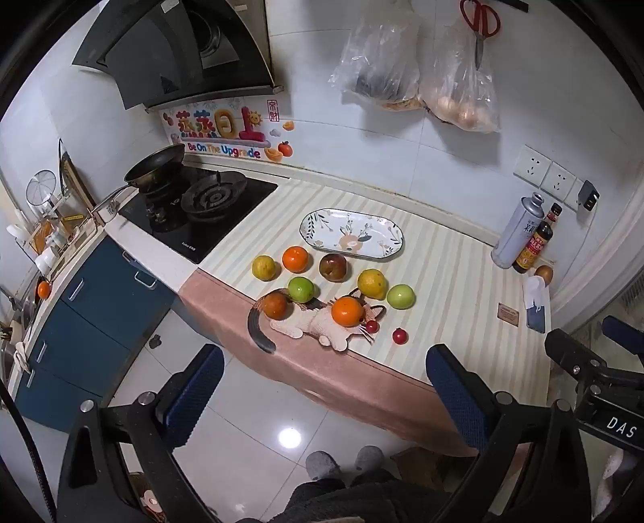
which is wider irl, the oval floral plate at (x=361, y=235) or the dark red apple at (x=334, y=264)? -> the oval floral plate
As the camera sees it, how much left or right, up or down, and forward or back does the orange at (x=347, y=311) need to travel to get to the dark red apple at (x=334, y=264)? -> left by 2.5 centimeters, up by 9.8 centimeters and forward by 5.7 centimeters
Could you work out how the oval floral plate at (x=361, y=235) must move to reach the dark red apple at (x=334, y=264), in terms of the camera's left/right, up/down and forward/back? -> left by 8.0 centimeters, down by 8.4 centimeters and back by 11.8 centimeters
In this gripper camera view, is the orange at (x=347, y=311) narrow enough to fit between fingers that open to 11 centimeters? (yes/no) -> yes
